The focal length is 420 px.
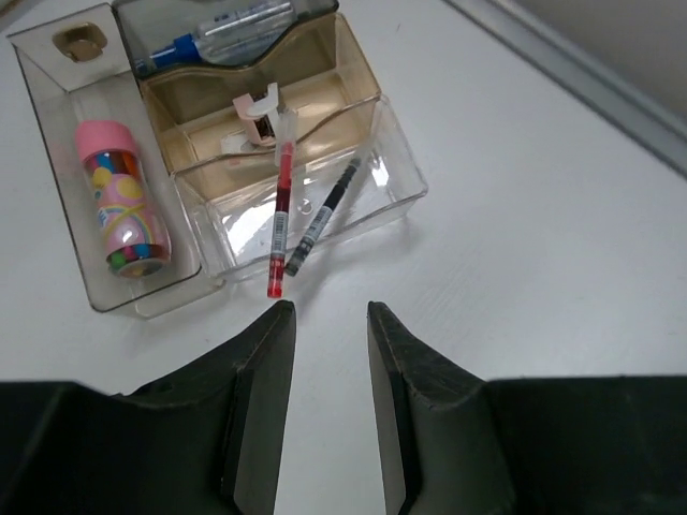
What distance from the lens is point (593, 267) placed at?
344 millimetres

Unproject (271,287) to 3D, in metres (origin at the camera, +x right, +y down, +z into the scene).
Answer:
(-0.048, 0.015, 0.270)

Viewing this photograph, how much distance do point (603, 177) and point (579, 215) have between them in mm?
43

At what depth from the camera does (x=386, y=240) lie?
0.348 metres

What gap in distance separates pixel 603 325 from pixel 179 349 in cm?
33.8

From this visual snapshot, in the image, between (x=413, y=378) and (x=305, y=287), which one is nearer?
(x=413, y=378)

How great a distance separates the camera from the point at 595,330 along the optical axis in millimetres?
334

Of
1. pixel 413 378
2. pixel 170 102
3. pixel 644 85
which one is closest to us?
pixel 413 378

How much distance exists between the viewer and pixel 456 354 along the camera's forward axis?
0.328 metres

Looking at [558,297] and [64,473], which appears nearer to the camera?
[64,473]

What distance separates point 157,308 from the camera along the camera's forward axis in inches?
13.04

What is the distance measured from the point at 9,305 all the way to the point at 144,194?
0.479 feet

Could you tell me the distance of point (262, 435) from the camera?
9.5 centimetres

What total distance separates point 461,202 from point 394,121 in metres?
0.096

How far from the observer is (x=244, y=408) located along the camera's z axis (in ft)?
0.258

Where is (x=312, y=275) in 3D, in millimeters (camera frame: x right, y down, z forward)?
(-27, 9, 341)

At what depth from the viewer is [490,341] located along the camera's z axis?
331mm
